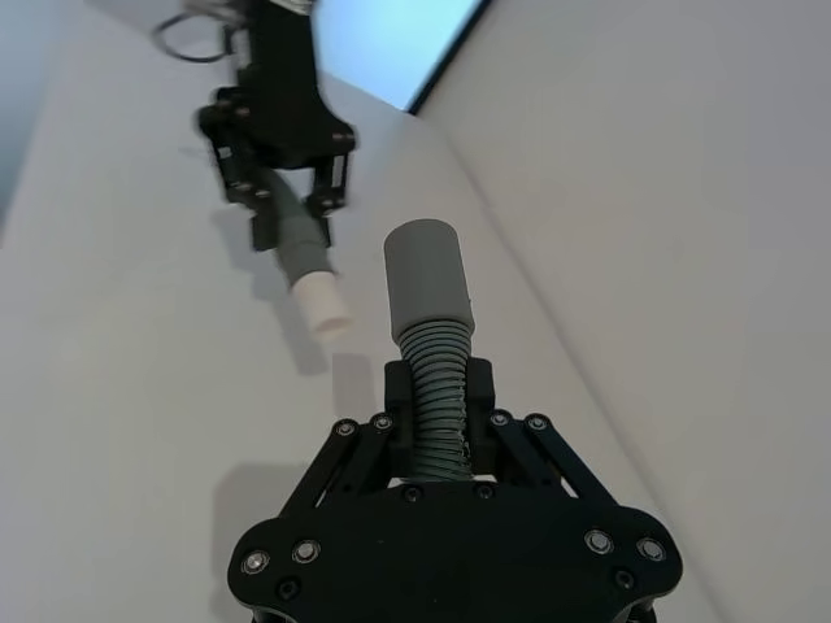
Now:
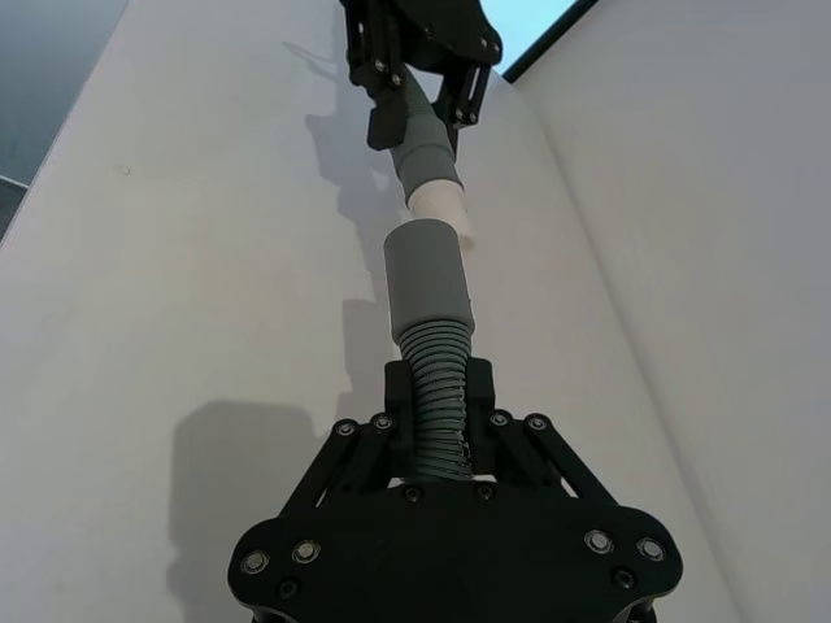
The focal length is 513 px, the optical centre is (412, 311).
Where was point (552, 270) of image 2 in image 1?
[473, 292]
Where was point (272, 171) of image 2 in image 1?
[184, 278]
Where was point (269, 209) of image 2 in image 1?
[186, 315]
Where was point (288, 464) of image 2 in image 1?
[233, 545]
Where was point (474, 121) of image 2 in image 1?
[342, 203]
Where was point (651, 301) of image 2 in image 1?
[572, 299]
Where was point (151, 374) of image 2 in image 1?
[98, 498]
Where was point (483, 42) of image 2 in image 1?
[337, 136]
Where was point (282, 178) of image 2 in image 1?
[195, 281]
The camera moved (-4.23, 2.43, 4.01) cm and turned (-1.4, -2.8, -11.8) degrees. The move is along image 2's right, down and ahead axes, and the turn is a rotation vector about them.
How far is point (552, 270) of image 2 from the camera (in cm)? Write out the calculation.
Same point in image 1: (473, 292)
Lens distortion: small
Corrected for the turn = (473, 292) rotated by (1.4, 2.8, 11.8) degrees = (502, 295)
Disparity in x = 502 - 552 = -50 px
Pixels from centre = 502 - 412 = 90 px
Depth = (focal length × move right - pixels from centre × move ahead) / disparity = (513 × (-4.23) - 90 × 4.01) / (-50) = (-2169.99 - 360.9) / (-50) = -2530.89 / (-50) = 50.6 cm
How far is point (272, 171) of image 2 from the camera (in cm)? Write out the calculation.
Same point in image 1: (184, 278)
Lens distortion: small
Corrected for the turn = (184, 278) rotated by (1.4, 2.8, 11.8) degrees = (225, 224)
Disparity in y = 224 - 171 = 53 px
Pixels from centre = 224 - 311 = -87 px
Depth = (focal length × move down - pixels from centre × move ahead) / disparity = (513 × 2.43 - (-87) × 4.01) / 53 = (1246.59 - (-348.87)) / 53 = 1595.46 / 53 = 30.1 cm
